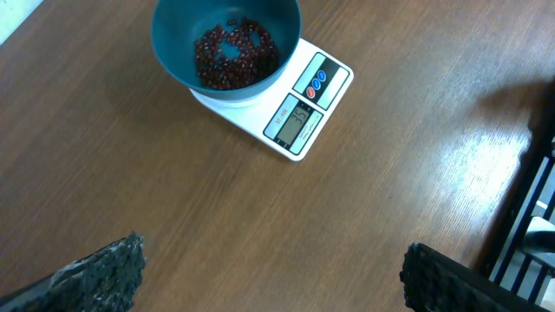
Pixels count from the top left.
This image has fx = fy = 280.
The distance from the camera to the spot at pixel x=446, y=15 is 0.426 m.
Depth-wise, of the spot at pixel x=342, y=16 and the spot at pixel x=408, y=190, the nearer is the spot at pixel x=408, y=190.
In this image, the depth of the spot at pixel x=301, y=236 is roughly 0.361 m.
Along the camera's viewing axis, the spot at pixel x=259, y=76 is 0.362 m out.
From the viewpoint of this photo, the spot at pixel x=348, y=148 is 0.384 m away.
The range from the camera to the spot at pixel x=186, y=269 is 0.355 m.
Between the spot at pixel x=342, y=16 and the spot at pixel x=348, y=148, the distance is 0.209 m.
